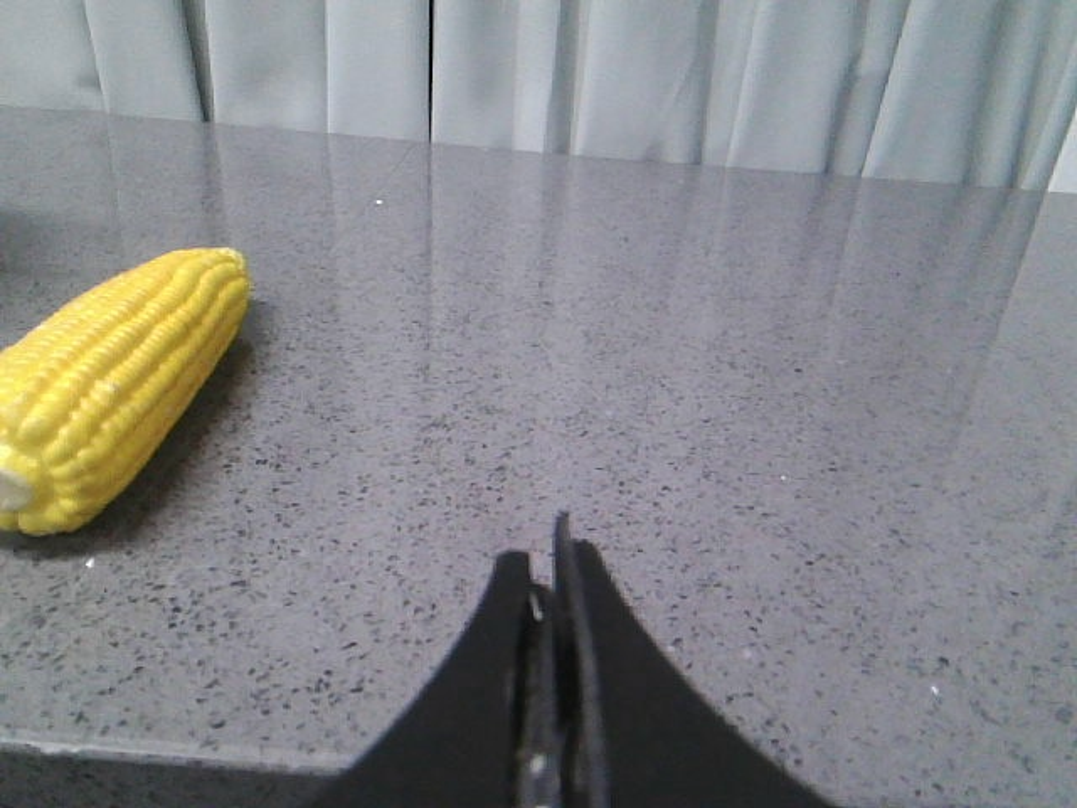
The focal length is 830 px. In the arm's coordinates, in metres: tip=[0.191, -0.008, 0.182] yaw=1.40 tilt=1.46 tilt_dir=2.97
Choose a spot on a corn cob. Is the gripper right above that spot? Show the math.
Corn cob: pixel (118, 379)
Going straight down, the gripper lands: below the image
Gap right in the image ~ -0.125 m
Gap up in the image ~ 0.129 m
Image right, in the arm's axes = (cos(yaw), sin(yaw)) = (cos(1.40), sin(1.40)) = (0.170, 0.985)
Image up, in the arm's axes = (-sin(yaw), cos(yaw)) = (-0.985, 0.170)
Move = gap right * image right + gap up * image up = -0.125 * (0.170, 0.985) + 0.129 * (-0.985, 0.170) = (-0.148, -0.101) m
Target = tip + move = (0.191, -0.008) + (-0.148, -0.101) = (0.043, -0.109) m
Length of the move = sqrt((-0.148)**2 + (-0.101)**2) = 0.179 m
Lined up (within 0.02 m)? 0.179 >= 0.02, so no
